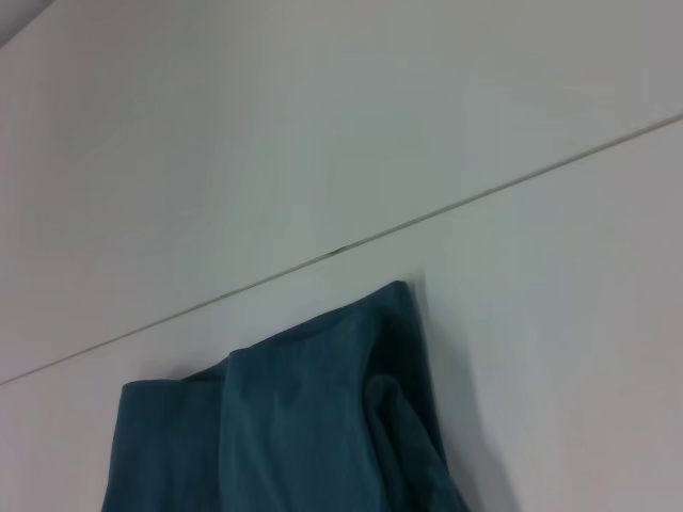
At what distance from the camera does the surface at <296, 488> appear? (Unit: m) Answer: 0.351 m
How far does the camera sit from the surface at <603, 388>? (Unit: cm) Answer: 31.5 cm
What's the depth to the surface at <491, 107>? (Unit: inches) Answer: 16.4 in
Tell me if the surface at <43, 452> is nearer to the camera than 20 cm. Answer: no
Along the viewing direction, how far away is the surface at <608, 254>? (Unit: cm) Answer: 33.7 cm
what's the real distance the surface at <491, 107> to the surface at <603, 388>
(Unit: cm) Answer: 19.3 cm
